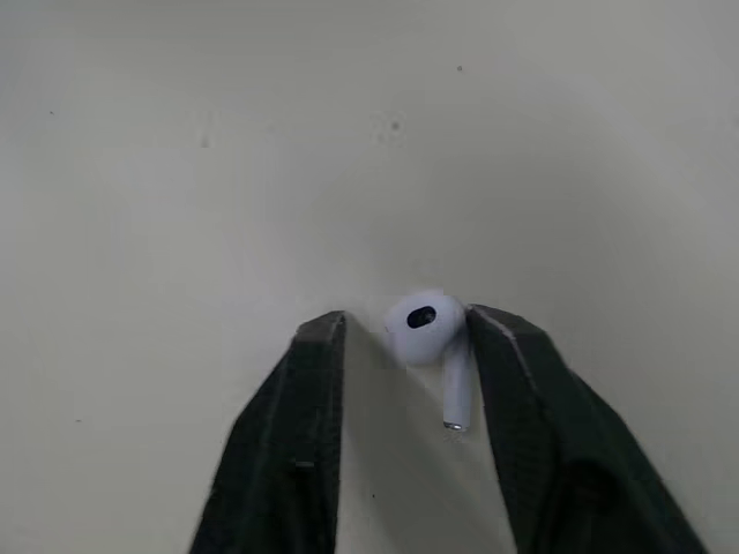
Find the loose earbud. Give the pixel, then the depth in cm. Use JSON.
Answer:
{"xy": [425, 329], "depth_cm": 9.9}

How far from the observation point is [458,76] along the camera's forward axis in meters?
0.118

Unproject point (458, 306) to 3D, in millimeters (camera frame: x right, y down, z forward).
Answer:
(20, 6, 103)

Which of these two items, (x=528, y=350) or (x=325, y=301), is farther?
(x=325, y=301)

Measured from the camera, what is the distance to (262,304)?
0.110m

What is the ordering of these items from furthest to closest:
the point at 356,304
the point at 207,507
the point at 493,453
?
the point at 356,304 > the point at 493,453 > the point at 207,507

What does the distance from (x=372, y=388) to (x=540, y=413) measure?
48mm

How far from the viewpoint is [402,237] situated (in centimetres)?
10.9

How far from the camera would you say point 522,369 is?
69mm

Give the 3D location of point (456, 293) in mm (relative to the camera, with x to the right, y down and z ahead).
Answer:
(20, 3, 105)

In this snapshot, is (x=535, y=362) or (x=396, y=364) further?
(x=396, y=364)

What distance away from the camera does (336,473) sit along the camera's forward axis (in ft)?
0.255

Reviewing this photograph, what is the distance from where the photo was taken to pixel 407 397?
10.3 centimetres

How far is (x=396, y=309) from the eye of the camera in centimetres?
10.5

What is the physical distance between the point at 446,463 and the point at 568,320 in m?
0.044

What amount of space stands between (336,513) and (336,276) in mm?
52

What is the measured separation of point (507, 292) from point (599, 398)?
41mm

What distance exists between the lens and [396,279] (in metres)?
0.107
